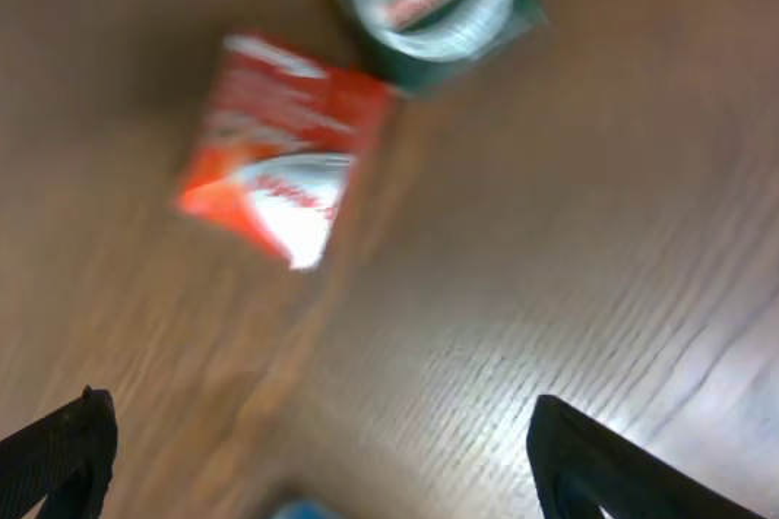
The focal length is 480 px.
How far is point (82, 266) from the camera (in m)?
0.26
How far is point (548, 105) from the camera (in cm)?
21.2
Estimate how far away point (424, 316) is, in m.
0.23
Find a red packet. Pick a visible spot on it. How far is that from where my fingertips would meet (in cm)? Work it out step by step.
Where the fingertips would meet: at (320, 432), depth ≈ 9.5 cm
Red packet: at (291, 123), depth ≈ 19.7 cm
Forward = object depth − fingertip depth = 19.7 − 9.5 = 10.2 cm
Right of the fingertips ≈ -1.2 cm
Down from the fingertips ≈ -9.1 cm
Straight-line distance = √(forward² + right² + down²) = √(10.2² + (-1.2)² + (-9.1)²) = 13.7 cm
